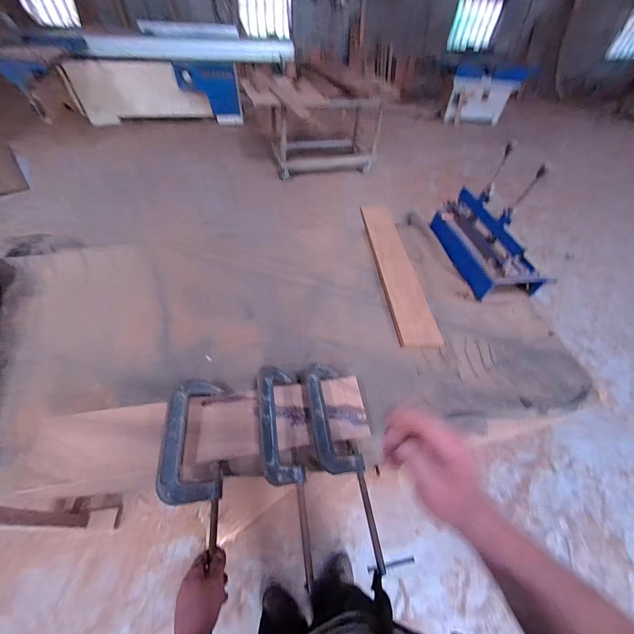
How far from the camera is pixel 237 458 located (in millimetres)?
573

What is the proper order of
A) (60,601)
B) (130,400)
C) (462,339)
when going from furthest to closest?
1. (60,601)
2. (462,339)
3. (130,400)

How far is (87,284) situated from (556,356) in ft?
4.628

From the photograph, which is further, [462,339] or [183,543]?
[183,543]

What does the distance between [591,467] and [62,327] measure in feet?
7.354

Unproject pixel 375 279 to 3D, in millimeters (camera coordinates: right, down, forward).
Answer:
(203, -129, 947)

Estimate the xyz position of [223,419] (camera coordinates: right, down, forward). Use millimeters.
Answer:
(-200, 219, 587)

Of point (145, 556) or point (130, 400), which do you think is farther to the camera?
point (145, 556)

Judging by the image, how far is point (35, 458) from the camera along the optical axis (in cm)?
53.6

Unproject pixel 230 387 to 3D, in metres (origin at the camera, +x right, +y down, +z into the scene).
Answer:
(-0.211, 0.172, 0.668)

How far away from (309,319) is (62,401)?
1.996 feet

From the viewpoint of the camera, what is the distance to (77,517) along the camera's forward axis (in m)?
1.020

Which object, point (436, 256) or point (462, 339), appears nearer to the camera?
point (462, 339)

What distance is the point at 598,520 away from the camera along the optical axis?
1.217 metres

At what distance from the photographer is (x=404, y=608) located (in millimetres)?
1004

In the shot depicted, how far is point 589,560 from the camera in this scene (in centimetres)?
112.1

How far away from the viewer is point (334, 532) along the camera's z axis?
109.0cm

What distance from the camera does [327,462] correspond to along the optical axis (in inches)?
20.80

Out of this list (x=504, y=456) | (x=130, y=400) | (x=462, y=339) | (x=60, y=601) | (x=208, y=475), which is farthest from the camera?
(x=504, y=456)

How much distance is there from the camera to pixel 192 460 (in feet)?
1.793

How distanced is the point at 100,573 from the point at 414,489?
134.9cm

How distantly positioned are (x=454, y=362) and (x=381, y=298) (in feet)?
0.927

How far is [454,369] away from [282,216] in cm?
240.9
